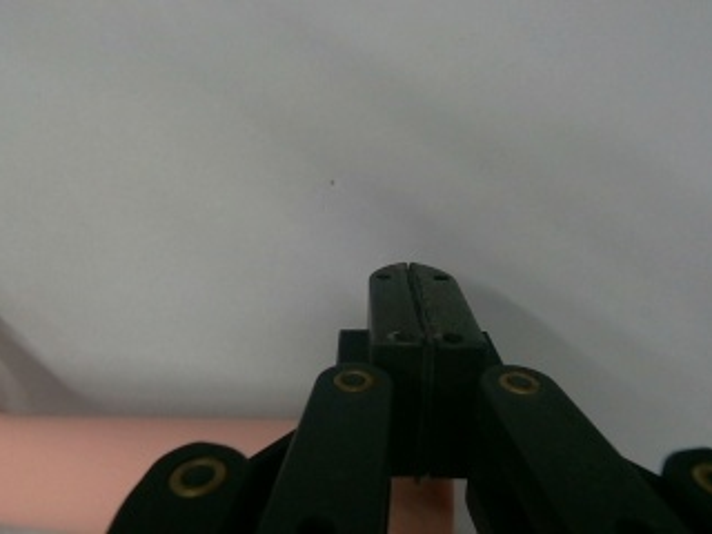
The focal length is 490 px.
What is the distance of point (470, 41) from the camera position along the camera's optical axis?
0.15 m

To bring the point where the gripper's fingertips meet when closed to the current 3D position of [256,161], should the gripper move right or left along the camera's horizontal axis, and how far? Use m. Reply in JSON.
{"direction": "left", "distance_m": 0.037}

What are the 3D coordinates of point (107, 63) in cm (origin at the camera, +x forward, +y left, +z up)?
(14.4, 7.4, 6.1)

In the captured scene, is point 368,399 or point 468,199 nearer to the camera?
point 368,399

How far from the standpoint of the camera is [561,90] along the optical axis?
141mm

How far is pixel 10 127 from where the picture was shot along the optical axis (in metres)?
0.14

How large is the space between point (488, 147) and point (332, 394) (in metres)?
0.09

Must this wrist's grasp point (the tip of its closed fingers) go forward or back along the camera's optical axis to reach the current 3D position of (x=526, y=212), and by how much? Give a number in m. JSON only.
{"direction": "forward", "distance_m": 0.018}

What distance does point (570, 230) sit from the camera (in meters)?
0.13

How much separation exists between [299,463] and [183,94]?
12.1 cm

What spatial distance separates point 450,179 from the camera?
0.437 ft

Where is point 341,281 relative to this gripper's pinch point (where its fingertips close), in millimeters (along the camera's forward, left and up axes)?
(13, 13, 3)

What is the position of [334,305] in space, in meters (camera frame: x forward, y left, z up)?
(0.124, 0.005, -0.010)

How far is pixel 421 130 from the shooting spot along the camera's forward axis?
13.7cm

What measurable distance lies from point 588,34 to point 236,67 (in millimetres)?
107

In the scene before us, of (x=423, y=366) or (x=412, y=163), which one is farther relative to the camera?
(x=412, y=163)

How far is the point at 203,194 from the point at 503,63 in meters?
0.10

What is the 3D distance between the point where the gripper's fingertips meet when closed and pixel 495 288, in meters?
0.03

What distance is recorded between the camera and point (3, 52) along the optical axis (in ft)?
0.48

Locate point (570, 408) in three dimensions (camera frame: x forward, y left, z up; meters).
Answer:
(0.064, -0.029, -0.019)

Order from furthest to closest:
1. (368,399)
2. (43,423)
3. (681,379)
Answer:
1. (681,379)
2. (43,423)
3. (368,399)

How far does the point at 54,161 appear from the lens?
13.6cm

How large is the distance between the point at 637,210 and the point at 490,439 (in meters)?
0.09

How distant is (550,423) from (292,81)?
118mm

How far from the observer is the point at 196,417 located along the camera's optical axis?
11.3cm

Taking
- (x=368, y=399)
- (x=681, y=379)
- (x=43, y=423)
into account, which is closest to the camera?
(x=368, y=399)
